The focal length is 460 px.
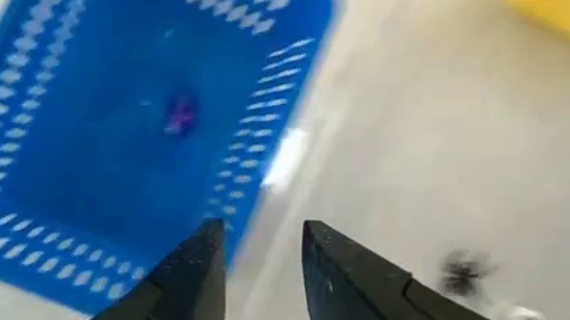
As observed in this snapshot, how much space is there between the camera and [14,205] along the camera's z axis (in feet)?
0.646

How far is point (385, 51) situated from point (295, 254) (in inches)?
4.69

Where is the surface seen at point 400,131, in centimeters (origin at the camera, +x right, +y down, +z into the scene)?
(6.1, -1.6, 25.6)

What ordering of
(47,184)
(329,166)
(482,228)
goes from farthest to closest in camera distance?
(482,228) > (329,166) > (47,184)

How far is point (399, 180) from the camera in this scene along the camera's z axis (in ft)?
0.840

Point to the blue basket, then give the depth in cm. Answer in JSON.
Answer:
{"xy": [108, 114], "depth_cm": 21.2}

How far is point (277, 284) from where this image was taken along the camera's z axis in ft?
0.779

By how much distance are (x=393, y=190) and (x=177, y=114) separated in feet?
0.402

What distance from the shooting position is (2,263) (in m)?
0.154

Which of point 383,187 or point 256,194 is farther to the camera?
point 383,187

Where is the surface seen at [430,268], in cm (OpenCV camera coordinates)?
(7.8, 6.0, 26.1)

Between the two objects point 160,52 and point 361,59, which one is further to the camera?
point 361,59

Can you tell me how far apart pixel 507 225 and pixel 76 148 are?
0.238 meters

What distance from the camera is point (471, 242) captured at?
0.268 metres

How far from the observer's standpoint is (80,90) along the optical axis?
207 mm

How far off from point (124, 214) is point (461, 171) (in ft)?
0.601

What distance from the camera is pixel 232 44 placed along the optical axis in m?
0.227

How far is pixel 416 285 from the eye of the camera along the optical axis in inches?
2.99
